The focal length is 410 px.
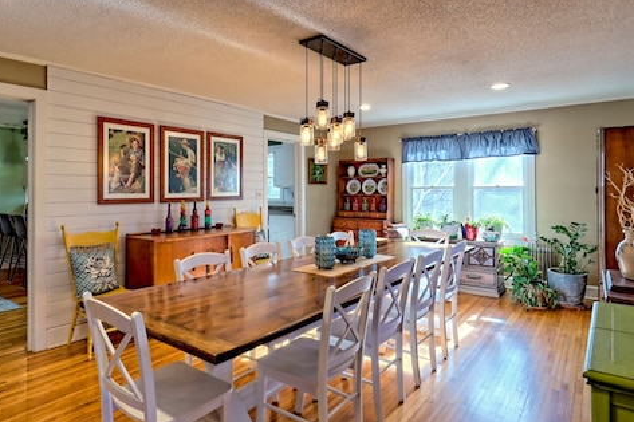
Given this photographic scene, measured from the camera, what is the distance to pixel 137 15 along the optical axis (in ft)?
7.47

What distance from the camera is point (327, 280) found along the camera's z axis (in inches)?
99.9

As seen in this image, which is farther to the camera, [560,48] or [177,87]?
[177,87]

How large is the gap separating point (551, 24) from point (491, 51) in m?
0.51

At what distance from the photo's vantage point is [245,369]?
3027 mm

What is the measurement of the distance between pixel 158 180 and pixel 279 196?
10.7ft

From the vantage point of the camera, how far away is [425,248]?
3830mm

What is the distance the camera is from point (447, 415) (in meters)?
2.57

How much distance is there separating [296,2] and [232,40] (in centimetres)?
74

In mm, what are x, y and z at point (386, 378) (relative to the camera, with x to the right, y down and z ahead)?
(493, 1202, 3051)

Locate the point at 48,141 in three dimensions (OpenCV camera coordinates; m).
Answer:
(-2.24, -0.58, 3.22)

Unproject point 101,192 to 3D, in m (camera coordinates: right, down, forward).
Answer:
(-1.99, -0.17, 3.60)

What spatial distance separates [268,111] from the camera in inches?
208

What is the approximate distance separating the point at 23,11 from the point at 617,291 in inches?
156

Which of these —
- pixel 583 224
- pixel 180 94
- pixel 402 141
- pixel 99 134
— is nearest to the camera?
pixel 99 134

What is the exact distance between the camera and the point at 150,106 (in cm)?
395

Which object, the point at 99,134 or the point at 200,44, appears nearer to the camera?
the point at 200,44

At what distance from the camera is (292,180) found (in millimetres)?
6515

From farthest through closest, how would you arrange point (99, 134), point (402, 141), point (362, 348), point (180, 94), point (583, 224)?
point (402, 141)
point (583, 224)
point (180, 94)
point (99, 134)
point (362, 348)

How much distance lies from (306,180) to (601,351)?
5079mm

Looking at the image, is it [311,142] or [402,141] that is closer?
[311,142]

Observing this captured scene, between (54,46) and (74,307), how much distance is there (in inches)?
86.5

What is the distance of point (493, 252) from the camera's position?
17.2ft
